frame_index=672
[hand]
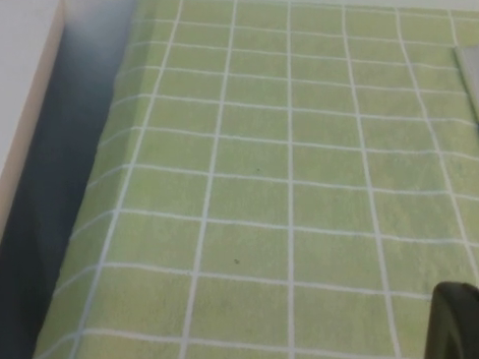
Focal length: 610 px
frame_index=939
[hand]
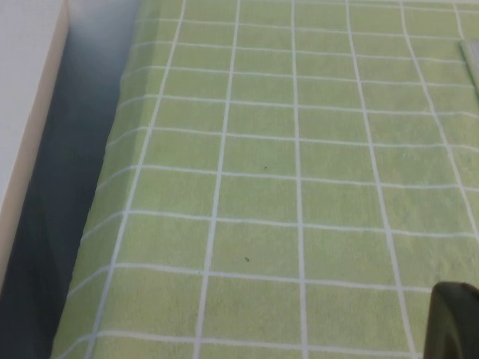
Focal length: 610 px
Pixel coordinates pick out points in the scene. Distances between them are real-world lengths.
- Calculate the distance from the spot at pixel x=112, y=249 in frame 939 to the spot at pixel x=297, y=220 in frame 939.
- The distance is about 10.4 centimetres.
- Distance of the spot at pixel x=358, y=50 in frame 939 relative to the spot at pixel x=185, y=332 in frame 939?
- approx 30.9 centimetres
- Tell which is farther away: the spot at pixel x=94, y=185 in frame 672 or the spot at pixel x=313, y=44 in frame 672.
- The spot at pixel x=313, y=44 in frame 672, by depth.
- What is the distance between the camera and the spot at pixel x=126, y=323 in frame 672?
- 29.1 centimetres from the camera.
